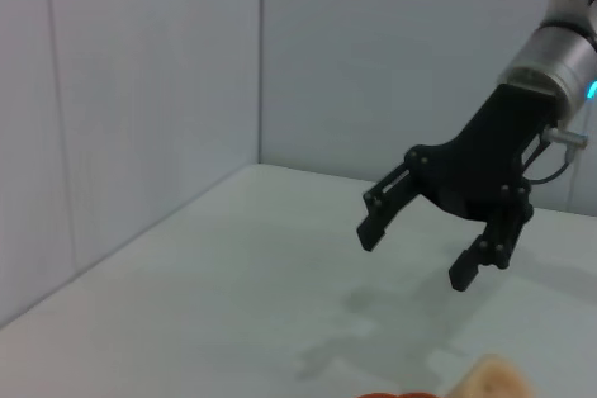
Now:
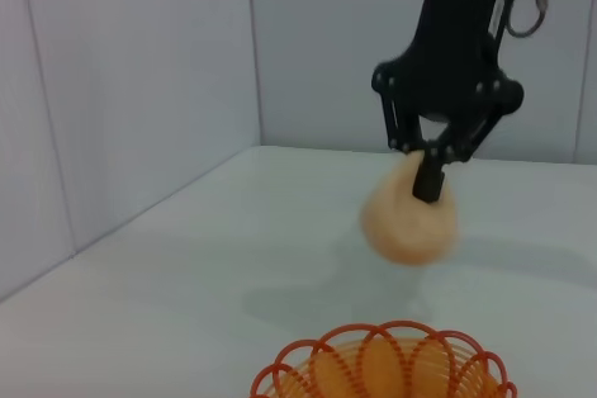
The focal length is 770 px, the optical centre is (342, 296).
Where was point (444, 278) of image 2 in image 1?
[446, 331]
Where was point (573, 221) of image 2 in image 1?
[568, 277]
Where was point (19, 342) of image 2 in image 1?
[23, 372]
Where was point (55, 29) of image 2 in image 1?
[79, 50]
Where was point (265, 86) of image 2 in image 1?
[269, 105]
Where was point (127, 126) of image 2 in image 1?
[137, 145]
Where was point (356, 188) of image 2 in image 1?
[356, 220]
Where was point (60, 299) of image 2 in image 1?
[63, 325]
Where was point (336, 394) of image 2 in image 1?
out of view
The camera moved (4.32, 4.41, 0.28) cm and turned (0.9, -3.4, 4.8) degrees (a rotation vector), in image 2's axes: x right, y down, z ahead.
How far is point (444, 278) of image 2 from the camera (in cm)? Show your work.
Same point in image 1: (446, 331)
Lens distortion: small
Without the rotation = (446, 331) rotated by (-0.9, 3.4, -4.8) degrees = (496, 333)
Shift in y = 333 - 278 = 55 px
Pixels from centre = 333 - 296 = 37 px
Depth = (focal length * move down - pixels from centre * move ahead) / shift = (770 * 4.41 - 37 * 0.28) / 55 = (3395.7 - 10.36) / 55 = 3385.34 / 55 = 61.6 cm
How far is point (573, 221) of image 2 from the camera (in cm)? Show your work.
Same point in image 1: (568, 277)
Lens distortion: small
Without the rotation = (568, 277) rotated by (-0.9, 3.4, -4.8) degrees = (616, 268)
Shift in y = 268 - 221 = 47 px
Pixels from centre = 268 - 296 = -28 px
Depth = (focal length * move down - pixels from centre * move ahead) / shift = (770 * 4.41 - (-28) * 0.28) / 47 = (3395.7 - (-7.84)) / 47 = 3403.54 / 47 = 72.4 cm
